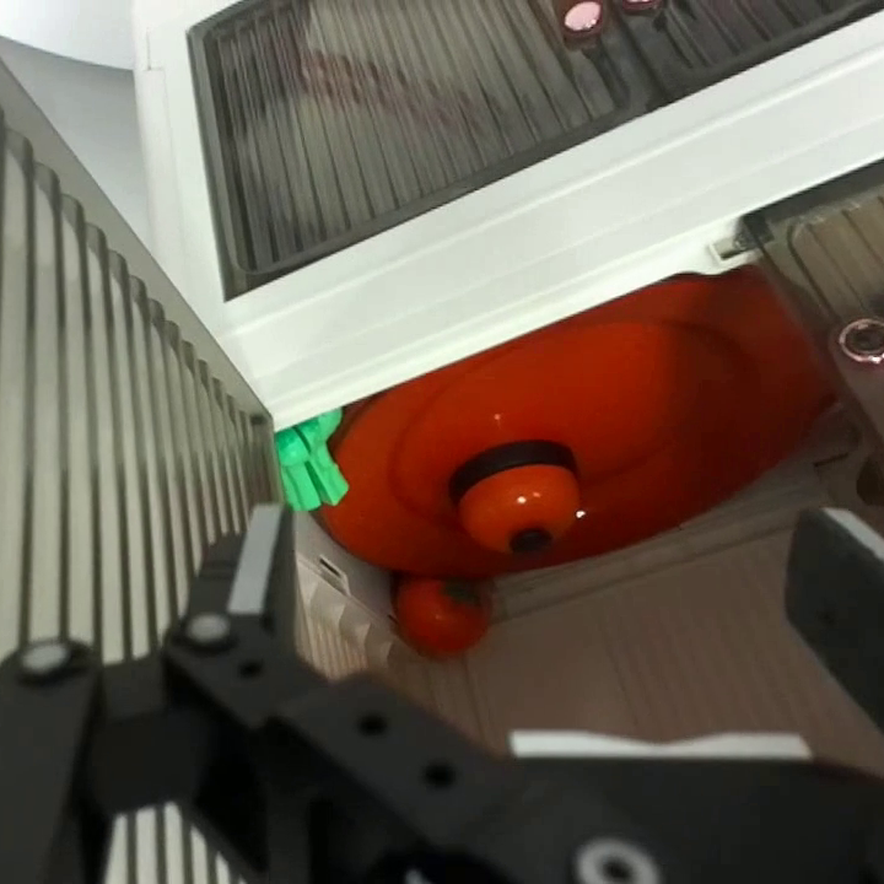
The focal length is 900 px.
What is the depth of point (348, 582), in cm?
50.0
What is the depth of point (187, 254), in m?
0.42
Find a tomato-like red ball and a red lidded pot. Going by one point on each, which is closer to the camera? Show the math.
Tomato-like red ball: at (441, 614), depth ~ 54.9 cm
Red lidded pot: at (650, 393), depth ~ 45.1 cm
Comparison: 45.1 < 54.9
Closer to the camera: red lidded pot
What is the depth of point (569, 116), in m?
0.38
